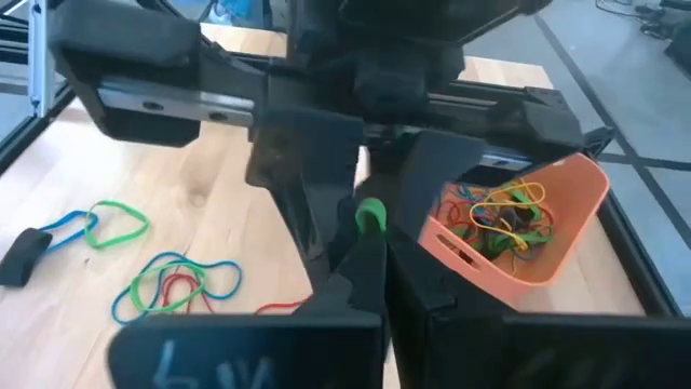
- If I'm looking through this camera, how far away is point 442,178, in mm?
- 123 mm.
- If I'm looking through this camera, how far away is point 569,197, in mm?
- 407 mm.
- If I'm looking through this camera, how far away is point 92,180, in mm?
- 397 mm.
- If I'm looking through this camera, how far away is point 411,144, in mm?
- 123 mm.
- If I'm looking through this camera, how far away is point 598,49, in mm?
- 2580 mm.
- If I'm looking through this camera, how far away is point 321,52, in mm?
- 119 mm.
